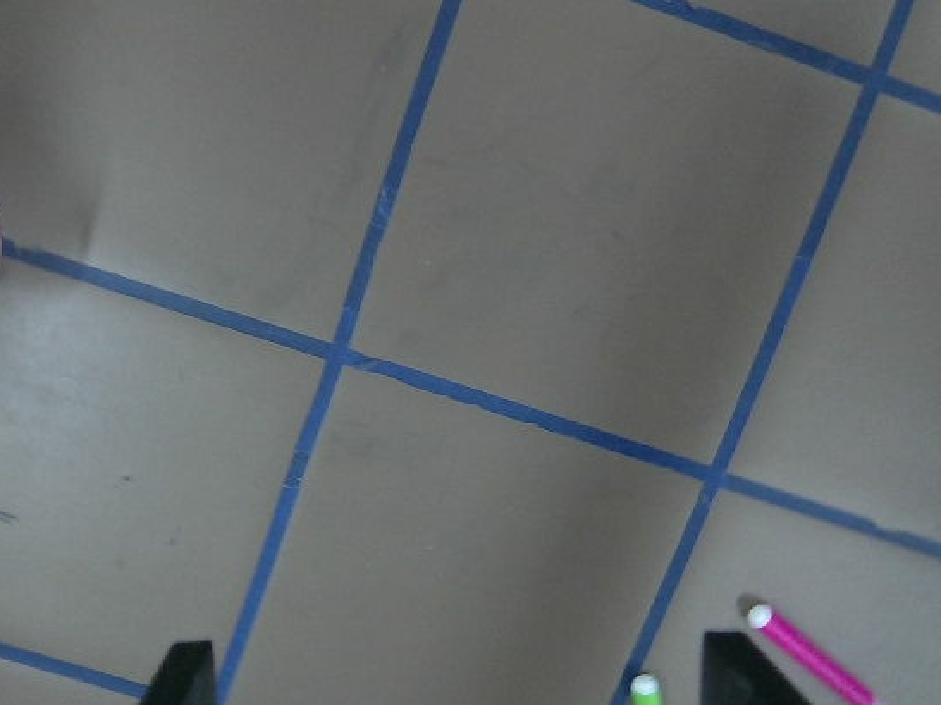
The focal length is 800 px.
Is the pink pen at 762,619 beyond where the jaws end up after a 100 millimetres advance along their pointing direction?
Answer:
yep
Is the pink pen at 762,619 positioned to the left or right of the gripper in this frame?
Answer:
right
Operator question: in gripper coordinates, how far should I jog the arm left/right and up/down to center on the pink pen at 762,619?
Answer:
right by 210 millimetres, down by 130 millimetres
